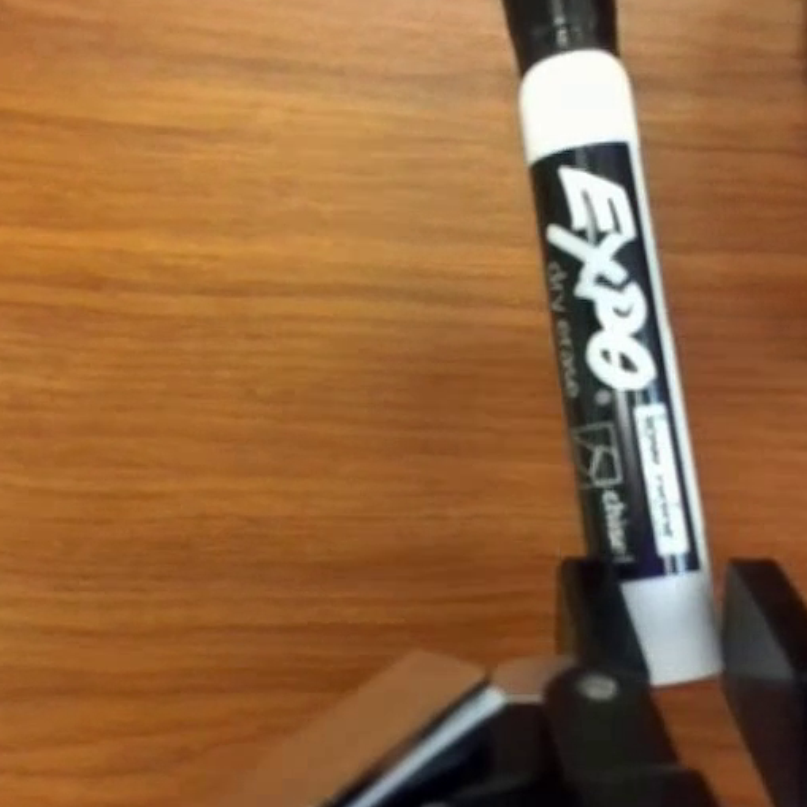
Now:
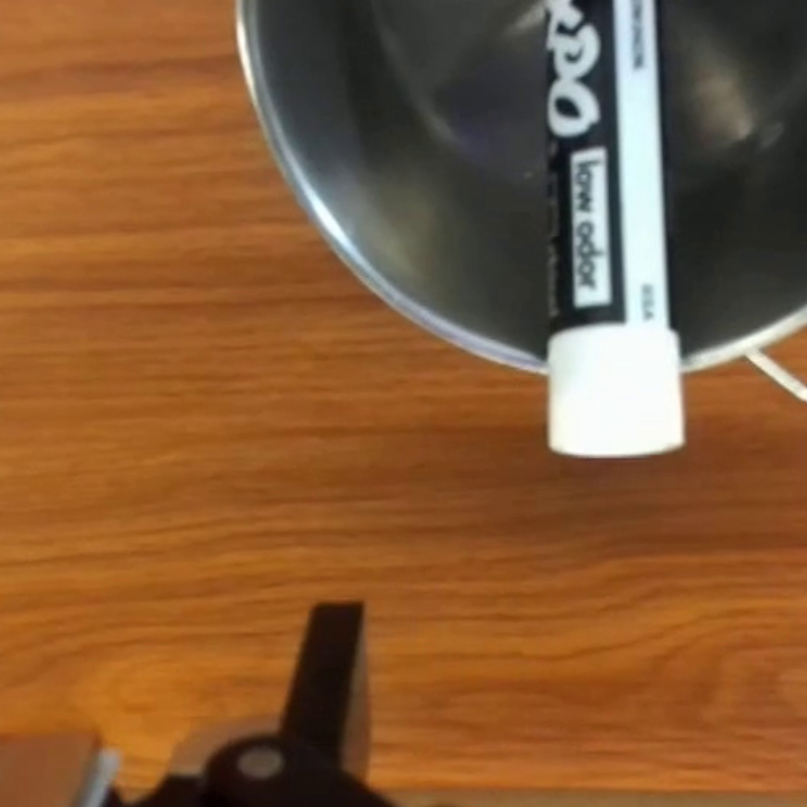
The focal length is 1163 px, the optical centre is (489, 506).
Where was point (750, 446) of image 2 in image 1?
out of view
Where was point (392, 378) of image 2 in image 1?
[754, 429]
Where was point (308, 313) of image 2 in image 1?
hidden
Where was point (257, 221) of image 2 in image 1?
hidden
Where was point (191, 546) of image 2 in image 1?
[471, 621]
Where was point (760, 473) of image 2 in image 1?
out of view
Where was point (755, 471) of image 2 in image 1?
out of view
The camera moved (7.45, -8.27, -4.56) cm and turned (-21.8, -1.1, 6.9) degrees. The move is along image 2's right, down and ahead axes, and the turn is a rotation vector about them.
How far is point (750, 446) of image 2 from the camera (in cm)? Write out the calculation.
In image 1: out of view, so can't triangulate
Estimated depth ~ 26.4 cm
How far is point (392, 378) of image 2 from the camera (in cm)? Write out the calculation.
In image 1: (754, 429)
Lens distortion: small
With the camera's turn undone = (754, 429) rotated by (21.8, 1.1, -6.9) degrees = (768, -90)
Parallax in y = -90 - 378 = -468 px
Pixels from centre = -90 - 506 = -596 px
Depth = (focal length * move down - pixels from centre * move ahead) / parallax = (1163 * (-8.27) - (-596) * (-4.56)) / (-468) = (-9618.01 - 2717.76) / (-468) = -12335.77 / (-468) = 26.4 cm
